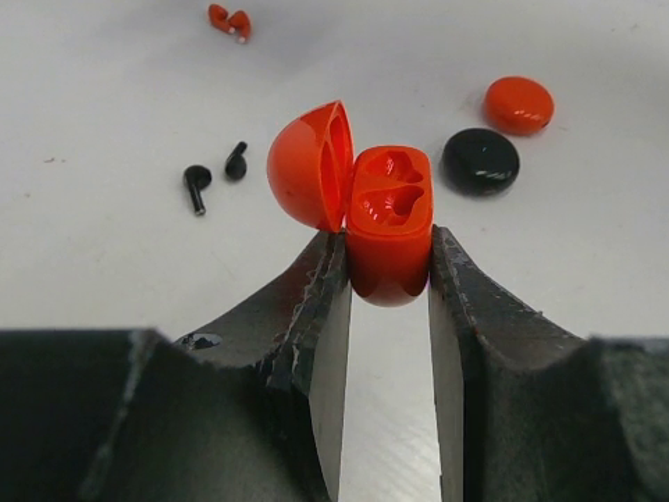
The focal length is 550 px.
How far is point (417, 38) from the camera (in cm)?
45.3
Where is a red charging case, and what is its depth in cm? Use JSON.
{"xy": [381, 191], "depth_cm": 13.5}
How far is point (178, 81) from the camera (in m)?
0.390
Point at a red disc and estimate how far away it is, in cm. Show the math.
Position in the image: (518, 100)
Edge pixels: (484, 105), (554, 105)
Size in pixels = 554 - 484 = 70 px
Real size ≈ 4.9 cm
Depth = focal length * real size / size in pixels = 550 * 4.9 / 70 = 38.5 cm
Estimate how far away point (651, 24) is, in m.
0.502
